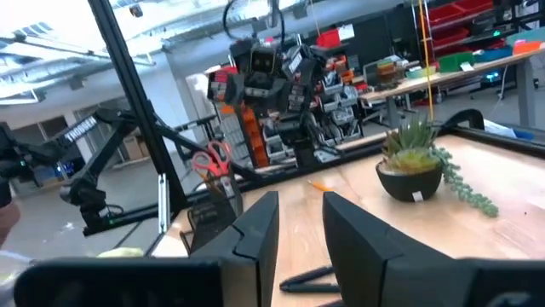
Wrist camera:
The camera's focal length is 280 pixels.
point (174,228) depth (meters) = 0.6
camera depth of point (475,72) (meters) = 2.1
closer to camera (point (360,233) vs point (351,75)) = point (360,233)
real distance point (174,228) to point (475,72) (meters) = 2.4
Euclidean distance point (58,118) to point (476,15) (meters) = 6.8
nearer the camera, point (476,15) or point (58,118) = point (476,15)
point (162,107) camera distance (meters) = 5.0
